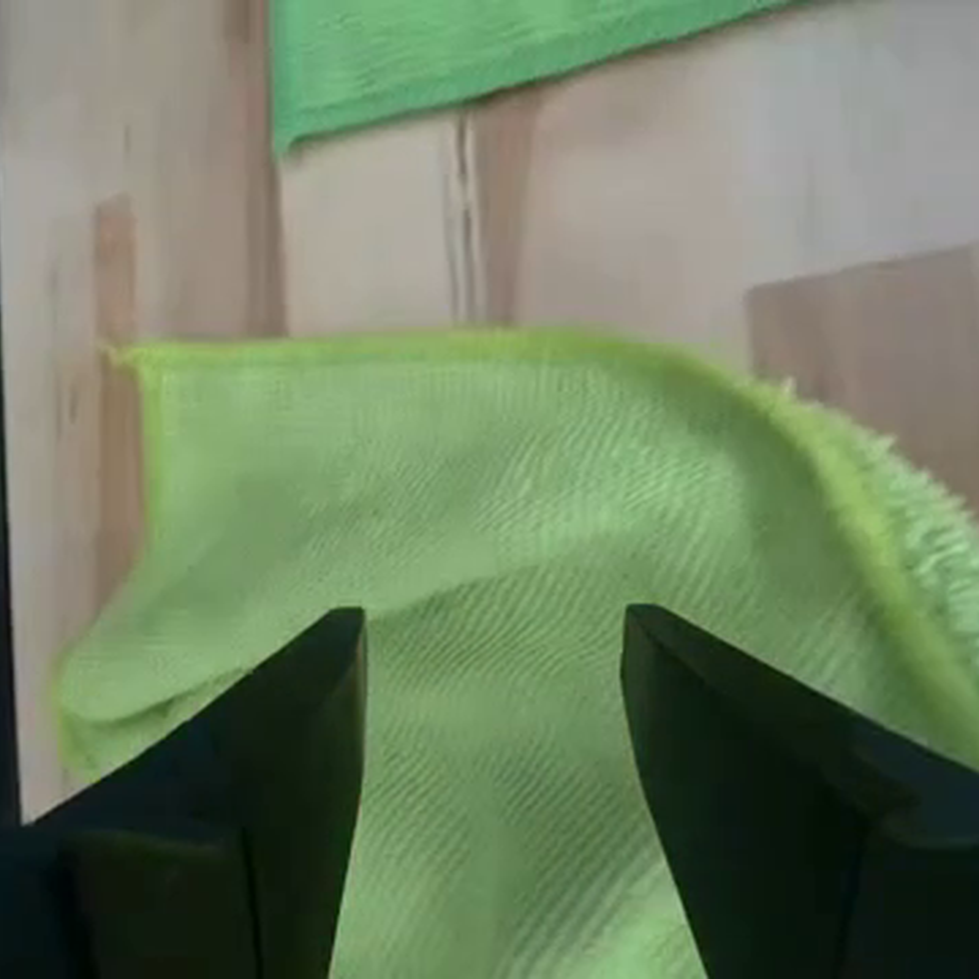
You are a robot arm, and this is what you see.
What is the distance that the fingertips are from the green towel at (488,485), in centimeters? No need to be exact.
5
